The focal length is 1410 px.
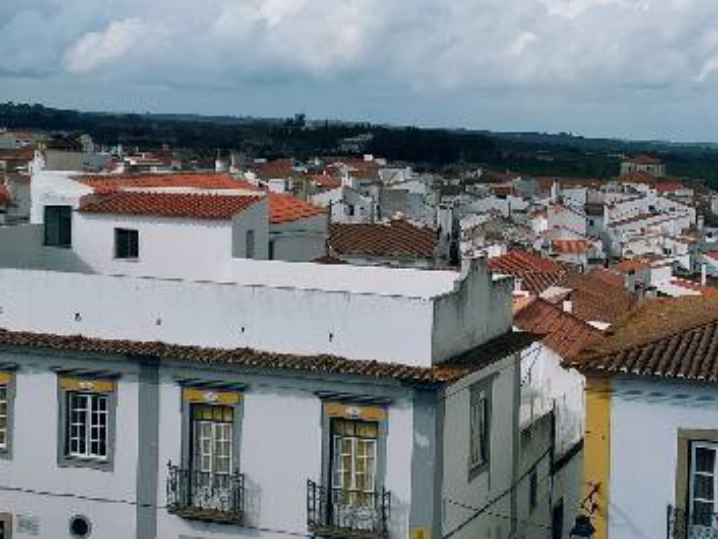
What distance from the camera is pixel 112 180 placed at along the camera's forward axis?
129ft

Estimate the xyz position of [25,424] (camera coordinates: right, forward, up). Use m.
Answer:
(-6.13, 27.47, -2.86)

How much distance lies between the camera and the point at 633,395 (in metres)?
21.3

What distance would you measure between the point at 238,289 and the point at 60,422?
454 centimetres

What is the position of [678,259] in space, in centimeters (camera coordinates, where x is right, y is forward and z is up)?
(1761, 7642, 52)

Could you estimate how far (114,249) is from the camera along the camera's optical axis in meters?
31.0

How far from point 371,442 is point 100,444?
549 centimetres

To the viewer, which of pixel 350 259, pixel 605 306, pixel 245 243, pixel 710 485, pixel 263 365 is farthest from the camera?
pixel 350 259

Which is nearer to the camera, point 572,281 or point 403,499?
point 403,499

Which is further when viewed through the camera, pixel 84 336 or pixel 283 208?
pixel 283 208

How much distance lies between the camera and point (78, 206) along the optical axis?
31.6 meters

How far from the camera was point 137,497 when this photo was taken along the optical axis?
26.5 m

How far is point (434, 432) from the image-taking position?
23.7 m

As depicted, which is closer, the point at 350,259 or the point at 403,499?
the point at 403,499

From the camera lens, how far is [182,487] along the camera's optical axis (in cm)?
2592

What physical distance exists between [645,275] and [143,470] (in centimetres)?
4306

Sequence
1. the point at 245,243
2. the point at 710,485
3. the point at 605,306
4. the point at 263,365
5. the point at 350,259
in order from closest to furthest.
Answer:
the point at 710,485
the point at 263,365
the point at 245,243
the point at 605,306
the point at 350,259

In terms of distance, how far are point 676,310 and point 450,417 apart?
5.14 m

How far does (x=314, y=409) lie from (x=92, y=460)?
4.76 m

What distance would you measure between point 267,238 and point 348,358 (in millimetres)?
8311

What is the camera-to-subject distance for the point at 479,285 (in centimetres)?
2572

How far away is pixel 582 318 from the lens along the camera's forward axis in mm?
38332

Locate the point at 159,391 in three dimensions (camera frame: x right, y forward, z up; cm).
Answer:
(-351, 2603, -217)
